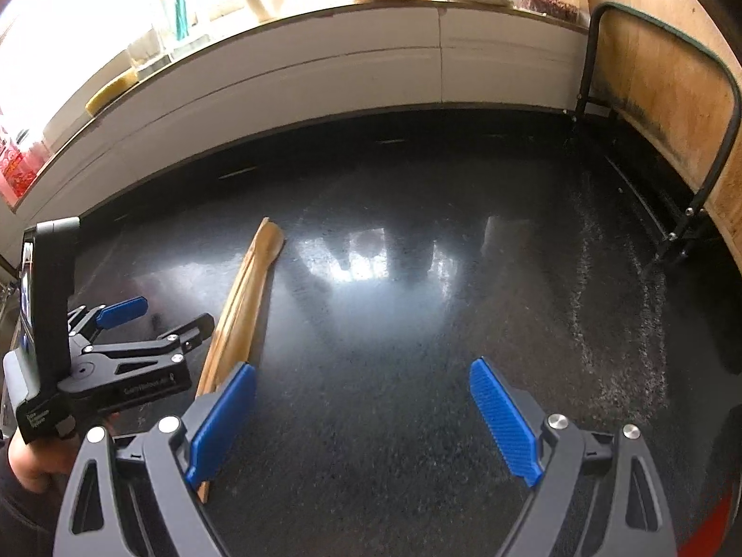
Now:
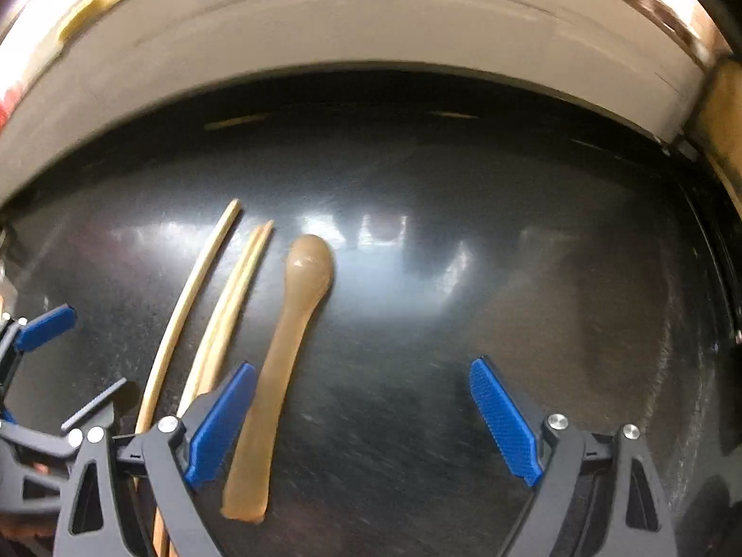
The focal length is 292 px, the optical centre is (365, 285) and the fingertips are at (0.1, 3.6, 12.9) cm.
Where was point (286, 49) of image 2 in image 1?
[274, 115]
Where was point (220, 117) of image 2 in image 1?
[232, 170]
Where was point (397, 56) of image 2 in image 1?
[360, 105]
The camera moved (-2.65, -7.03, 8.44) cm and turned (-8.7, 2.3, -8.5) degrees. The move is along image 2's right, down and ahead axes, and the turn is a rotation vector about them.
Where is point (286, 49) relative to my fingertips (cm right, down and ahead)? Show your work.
Match in image 1: (274, 115)
Lens distortion: too large to triangulate
Estimated depth ≈ 16.8 cm
Right of the camera ≈ -6.3 cm
Down from the camera ≈ -18.7 cm
Offset = (right, down, depth) - fingertips = (-6.3, -18.7, 16.8) - (0.1, 3.6, 12.9) = (-6.4, -22.3, 3.9) cm
Between the fingers? no
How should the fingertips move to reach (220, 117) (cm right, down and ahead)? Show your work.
Match in image 1: (232, 170)
Lens distortion: too large to triangulate
Estimated depth ≈ 20.9 cm
Right of the camera ≈ -13.2 cm
Down from the camera ≈ -15.3 cm
Offset = (right, down, depth) - fingertips = (-13.2, -15.3, 20.9) - (0.1, 3.6, 12.9) = (-13.3, -18.9, 8.0) cm
Between the fingers? no
